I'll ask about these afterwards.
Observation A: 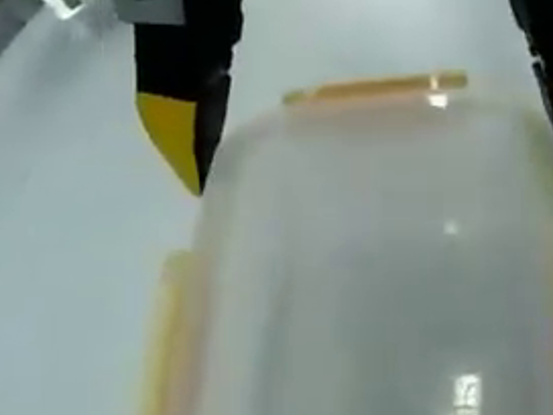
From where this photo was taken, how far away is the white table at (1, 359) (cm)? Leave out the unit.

25.6

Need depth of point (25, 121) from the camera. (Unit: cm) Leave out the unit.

46.9

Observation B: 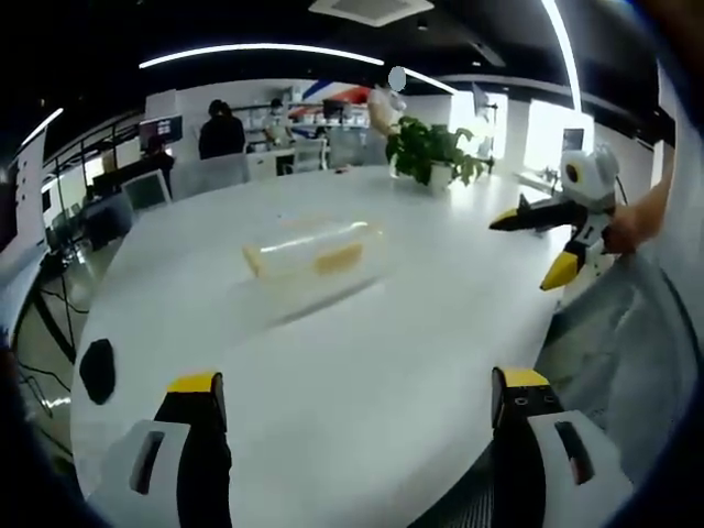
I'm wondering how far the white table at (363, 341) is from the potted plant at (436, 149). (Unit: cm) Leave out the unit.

70.6

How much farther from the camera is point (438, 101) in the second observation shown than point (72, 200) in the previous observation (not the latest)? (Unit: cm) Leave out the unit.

445.1

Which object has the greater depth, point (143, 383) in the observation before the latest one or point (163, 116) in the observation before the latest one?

point (143, 383) in the observation before the latest one

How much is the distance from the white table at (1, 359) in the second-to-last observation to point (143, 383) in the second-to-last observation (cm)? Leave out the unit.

15.4

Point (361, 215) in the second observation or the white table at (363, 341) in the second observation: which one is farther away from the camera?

point (361, 215) in the second observation

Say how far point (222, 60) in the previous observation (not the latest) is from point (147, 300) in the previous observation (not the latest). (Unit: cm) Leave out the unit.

14.2

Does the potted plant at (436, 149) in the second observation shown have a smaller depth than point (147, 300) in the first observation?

No.

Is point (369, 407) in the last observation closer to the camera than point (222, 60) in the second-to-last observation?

No.

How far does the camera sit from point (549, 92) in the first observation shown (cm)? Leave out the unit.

9.0

